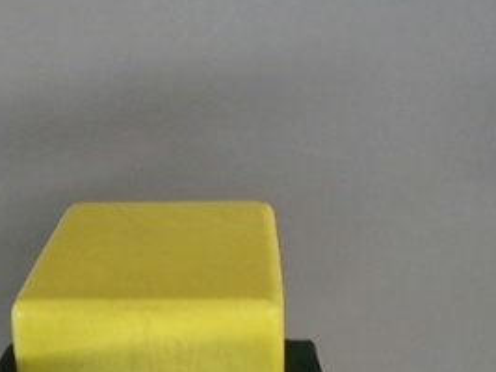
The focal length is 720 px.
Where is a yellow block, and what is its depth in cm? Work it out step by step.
Location: (151, 305)
Opposite edges: (19, 364), (283, 364)
Apparent size = 283 - 19 = 264 px
Real size ~ 4.8 cm
Distance = focal length * real size / apparent size = 720 * 4.8 / 264 = 13.1 cm
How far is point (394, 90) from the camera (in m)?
0.338
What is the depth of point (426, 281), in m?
0.355
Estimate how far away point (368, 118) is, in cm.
34.1
